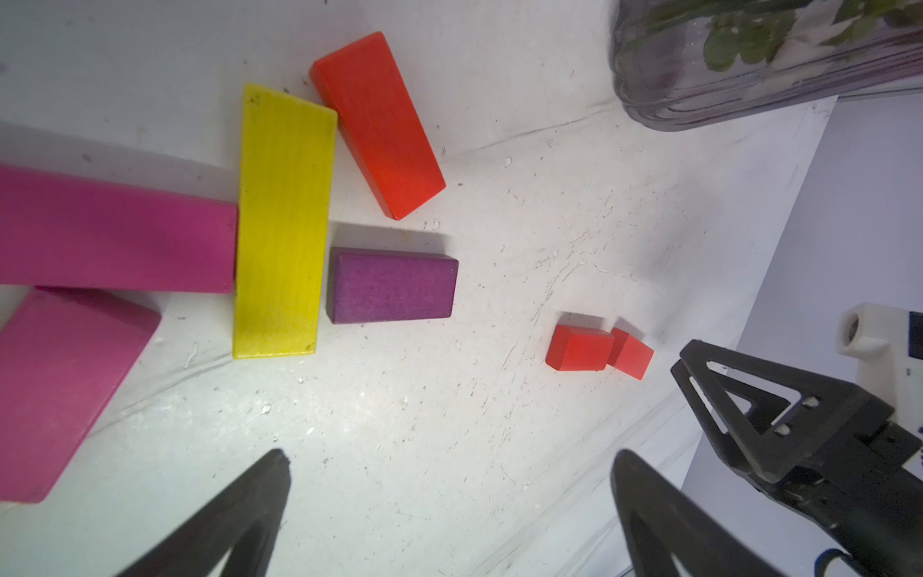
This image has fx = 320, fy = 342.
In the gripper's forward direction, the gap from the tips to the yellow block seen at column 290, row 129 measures 6 cm.
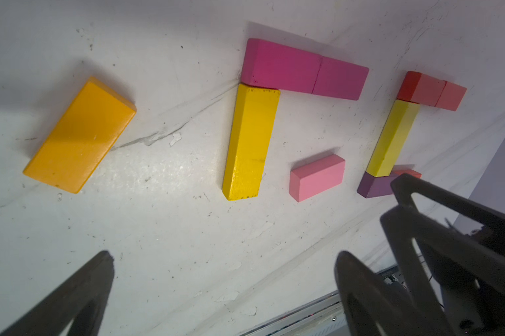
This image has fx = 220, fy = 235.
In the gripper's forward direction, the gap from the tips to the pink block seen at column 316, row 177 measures 12 cm.
